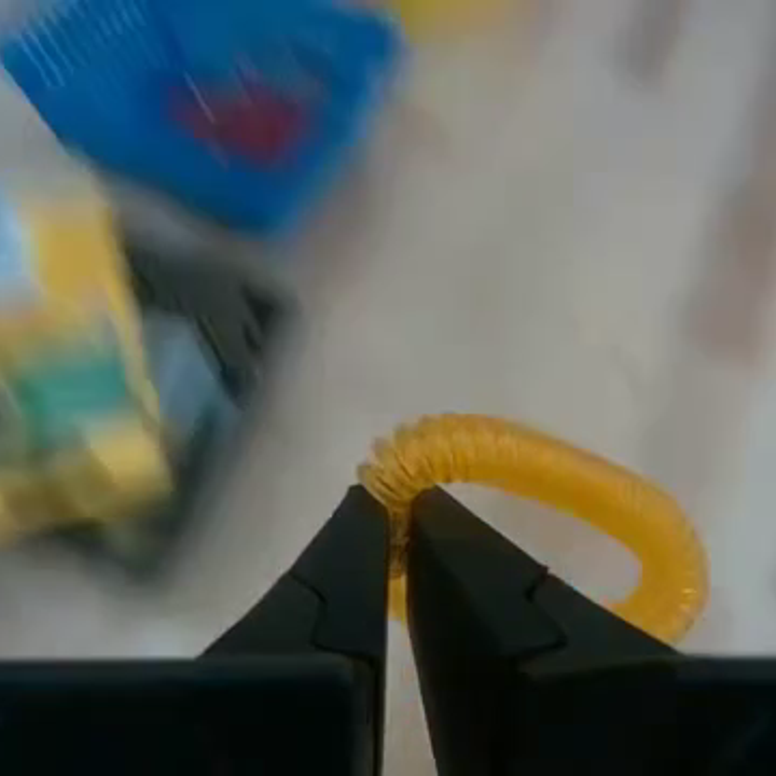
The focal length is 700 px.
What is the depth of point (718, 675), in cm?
3.5
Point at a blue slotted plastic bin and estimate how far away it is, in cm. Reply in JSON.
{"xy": [104, 57], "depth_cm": 34.5}
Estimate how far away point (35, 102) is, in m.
0.30
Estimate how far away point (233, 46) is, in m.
0.36
